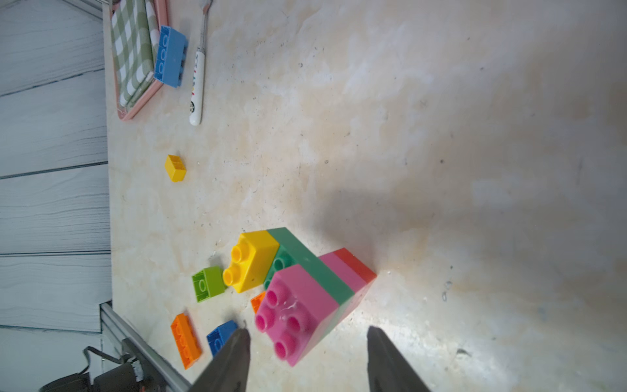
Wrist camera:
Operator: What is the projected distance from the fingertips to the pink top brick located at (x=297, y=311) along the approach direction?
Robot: 0.006 m
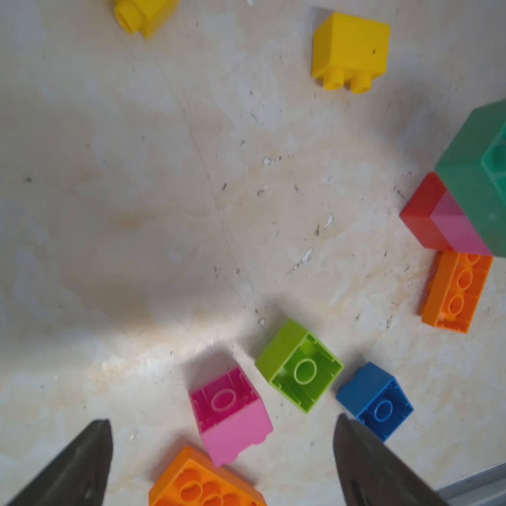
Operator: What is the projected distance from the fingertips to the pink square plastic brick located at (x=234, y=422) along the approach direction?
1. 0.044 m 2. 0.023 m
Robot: 2.
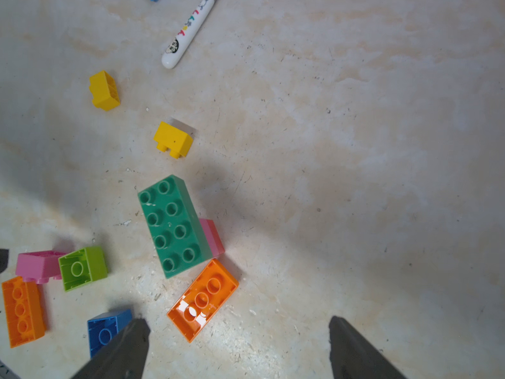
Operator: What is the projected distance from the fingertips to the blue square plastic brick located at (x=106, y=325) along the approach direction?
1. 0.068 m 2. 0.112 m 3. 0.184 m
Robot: 1.
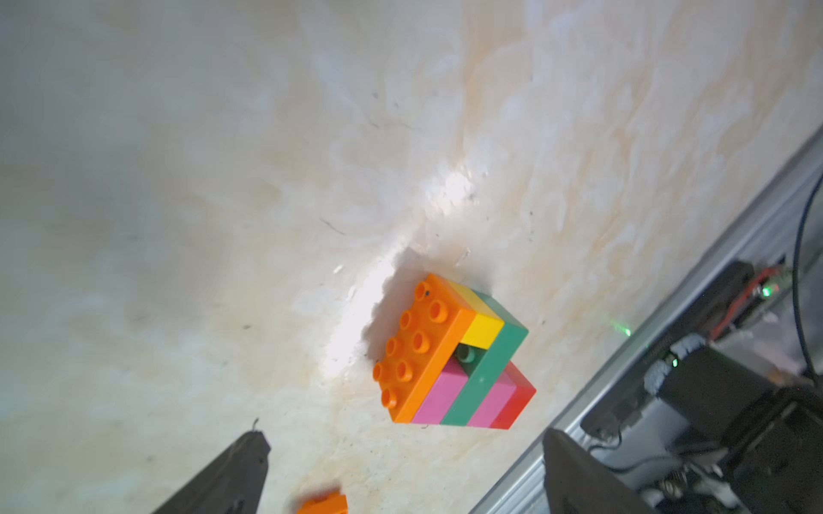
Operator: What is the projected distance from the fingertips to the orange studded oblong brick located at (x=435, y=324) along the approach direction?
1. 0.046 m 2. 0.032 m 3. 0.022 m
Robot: 1.
